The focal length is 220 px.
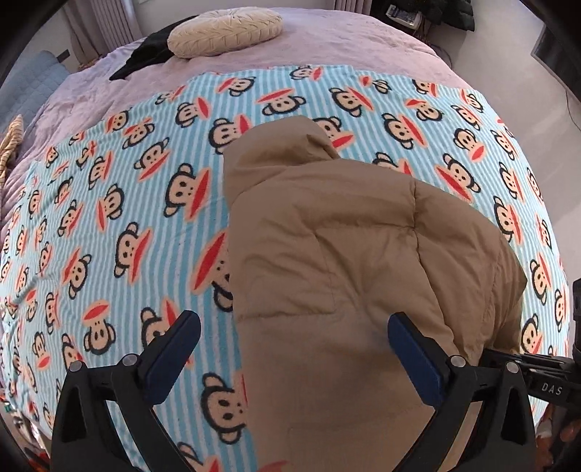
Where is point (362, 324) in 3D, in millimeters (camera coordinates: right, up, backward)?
(41, -44, -121)

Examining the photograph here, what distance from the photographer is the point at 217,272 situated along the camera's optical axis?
231 millimetres

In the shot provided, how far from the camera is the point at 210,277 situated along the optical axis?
0.752ft

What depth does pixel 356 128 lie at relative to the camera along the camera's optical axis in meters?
0.30

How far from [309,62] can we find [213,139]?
1.023ft

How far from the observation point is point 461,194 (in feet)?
0.86

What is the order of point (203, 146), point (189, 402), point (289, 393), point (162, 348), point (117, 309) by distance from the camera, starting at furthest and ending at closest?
point (203, 146), point (117, 309), point (189, 402), point (289, 393), point (162, 348)

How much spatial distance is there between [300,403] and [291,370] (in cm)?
2.2

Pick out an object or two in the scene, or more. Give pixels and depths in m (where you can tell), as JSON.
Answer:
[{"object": "lilac bed", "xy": [326, 39]}, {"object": "blue striped monkey-print blanket", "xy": [108, 217], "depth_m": 0.264}, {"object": "tan padded jacket", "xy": [345, 254], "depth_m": 0.137}, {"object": "dark garment", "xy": [145, 54]}, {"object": "round cream cushion", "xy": [225, 31]}]

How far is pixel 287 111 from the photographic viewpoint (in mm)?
314

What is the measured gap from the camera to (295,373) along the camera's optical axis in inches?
4.43

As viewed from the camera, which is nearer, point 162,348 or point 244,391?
point 162,348

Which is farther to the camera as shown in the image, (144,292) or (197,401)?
(144,292)

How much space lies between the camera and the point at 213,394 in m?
0.18

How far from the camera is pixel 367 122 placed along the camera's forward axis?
1.020 feet

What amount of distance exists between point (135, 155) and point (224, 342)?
34.8 cm

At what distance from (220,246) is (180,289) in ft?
0.22

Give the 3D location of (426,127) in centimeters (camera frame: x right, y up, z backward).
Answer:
(23.9, 21.4, -30.6)
